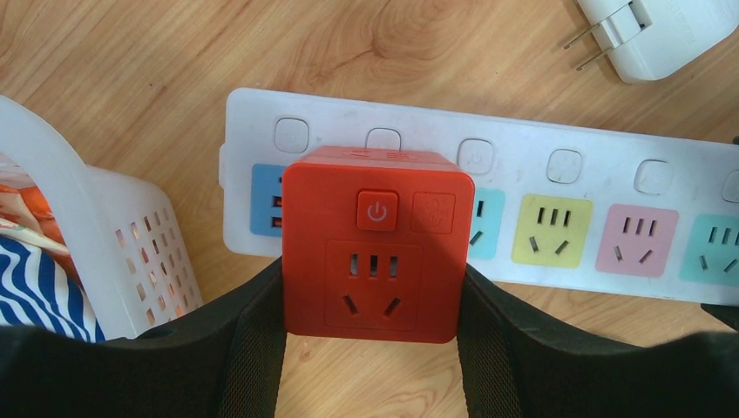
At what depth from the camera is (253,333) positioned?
0.289ft

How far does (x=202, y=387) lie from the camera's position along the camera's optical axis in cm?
6.3

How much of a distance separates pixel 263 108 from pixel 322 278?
0.087 meters

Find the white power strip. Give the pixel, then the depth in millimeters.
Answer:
(567, 160), 171 millimeters

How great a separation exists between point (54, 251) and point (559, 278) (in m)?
0.230

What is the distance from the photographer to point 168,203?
19.9 cm

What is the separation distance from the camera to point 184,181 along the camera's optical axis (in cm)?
20.4

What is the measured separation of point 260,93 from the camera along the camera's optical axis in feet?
0.542

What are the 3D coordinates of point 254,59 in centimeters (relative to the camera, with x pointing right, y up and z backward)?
(-6.2, 7.8, -19.0)

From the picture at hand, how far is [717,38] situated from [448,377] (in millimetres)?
221

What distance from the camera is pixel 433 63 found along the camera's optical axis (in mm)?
190

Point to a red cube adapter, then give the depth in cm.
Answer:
(375, 252), 11.8 cm

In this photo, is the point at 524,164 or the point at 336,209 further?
the point at 524,164

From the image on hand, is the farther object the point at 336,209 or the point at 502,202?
the point at 502,202

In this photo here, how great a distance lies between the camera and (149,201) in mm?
173

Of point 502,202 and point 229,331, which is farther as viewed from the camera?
point 502,202

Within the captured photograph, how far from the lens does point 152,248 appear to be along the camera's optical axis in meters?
0.161

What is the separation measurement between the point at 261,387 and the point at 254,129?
11.3cm

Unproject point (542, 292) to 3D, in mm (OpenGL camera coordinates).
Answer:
(96, -46, -217)
